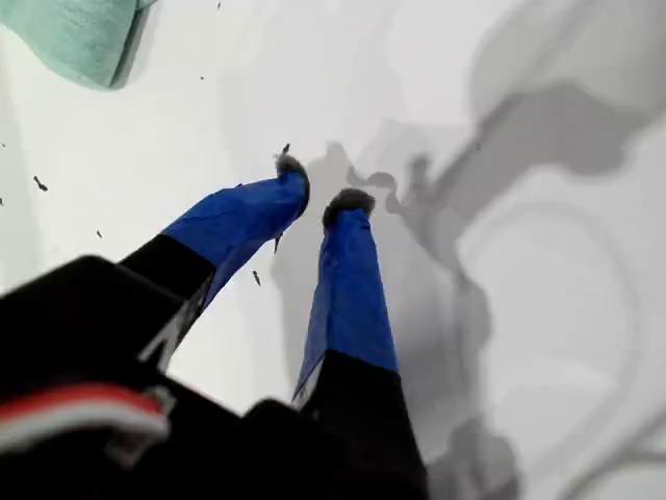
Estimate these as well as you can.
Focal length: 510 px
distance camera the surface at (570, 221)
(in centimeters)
13.5 cm.
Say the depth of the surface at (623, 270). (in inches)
That's 5.2 in.
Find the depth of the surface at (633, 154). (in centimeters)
I'd say 12.5 cm.
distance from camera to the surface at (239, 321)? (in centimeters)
20.3 cm, roughly.
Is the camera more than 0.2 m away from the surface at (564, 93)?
Nope.
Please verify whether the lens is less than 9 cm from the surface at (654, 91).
Nope.
